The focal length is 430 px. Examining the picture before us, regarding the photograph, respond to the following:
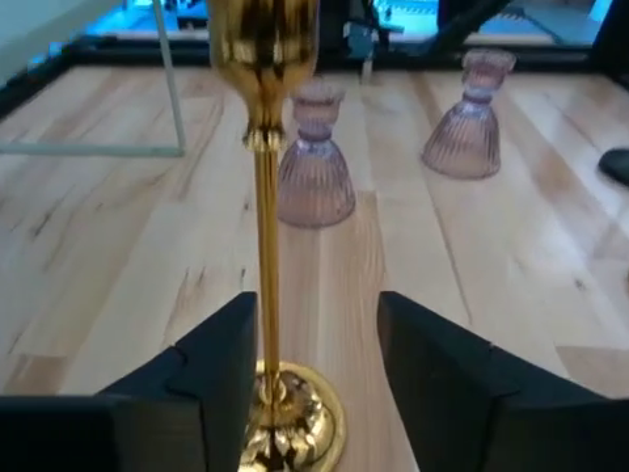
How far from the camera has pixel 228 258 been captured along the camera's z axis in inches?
11.60

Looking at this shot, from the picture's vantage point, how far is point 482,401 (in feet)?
0.207

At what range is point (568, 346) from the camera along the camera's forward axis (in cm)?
25.2

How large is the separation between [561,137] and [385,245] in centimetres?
27.1

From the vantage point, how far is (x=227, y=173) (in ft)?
1.248

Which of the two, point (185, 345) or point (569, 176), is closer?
point (185, 345)

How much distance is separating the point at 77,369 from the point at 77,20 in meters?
0.185

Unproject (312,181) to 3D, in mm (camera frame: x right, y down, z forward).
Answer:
(-2, -40, 318)

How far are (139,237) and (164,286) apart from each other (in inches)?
2.27

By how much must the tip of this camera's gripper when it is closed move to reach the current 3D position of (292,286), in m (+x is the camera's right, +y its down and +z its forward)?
(-0.016, 0.013, 0.168)

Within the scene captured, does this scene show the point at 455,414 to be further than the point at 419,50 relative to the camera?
No

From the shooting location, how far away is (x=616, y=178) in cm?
38.9

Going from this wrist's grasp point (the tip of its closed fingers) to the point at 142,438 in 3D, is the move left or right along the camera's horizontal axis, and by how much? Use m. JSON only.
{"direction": "left", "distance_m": 0.018}

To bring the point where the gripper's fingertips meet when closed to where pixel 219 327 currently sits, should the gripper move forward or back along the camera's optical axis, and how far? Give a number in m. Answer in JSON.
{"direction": "back", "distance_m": 0.028}

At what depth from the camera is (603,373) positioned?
24.0 centimetres

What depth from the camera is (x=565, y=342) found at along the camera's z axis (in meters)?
0.254

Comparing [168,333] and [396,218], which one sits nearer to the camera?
[168,333]

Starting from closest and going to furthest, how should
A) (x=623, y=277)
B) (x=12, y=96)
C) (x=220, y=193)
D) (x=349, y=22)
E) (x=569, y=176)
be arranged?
(x=623, y=277)
(x=220, y=193)
(x=569, y=176)
(x=12, y=96)
(x=349, y=22)

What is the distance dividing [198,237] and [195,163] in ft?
0.365

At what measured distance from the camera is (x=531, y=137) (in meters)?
0.454

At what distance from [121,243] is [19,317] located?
0.083m

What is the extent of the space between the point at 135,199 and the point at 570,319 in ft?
1.065

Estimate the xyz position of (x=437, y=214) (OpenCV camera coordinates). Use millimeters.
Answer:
(96, -17, 345)

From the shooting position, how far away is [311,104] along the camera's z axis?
28.5 cm

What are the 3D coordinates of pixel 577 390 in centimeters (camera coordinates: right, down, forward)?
(3.8, 2.2, 6.3)

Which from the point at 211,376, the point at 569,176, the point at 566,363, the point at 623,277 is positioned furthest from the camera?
the point at 569,176

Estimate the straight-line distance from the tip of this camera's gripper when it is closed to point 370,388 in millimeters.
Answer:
133
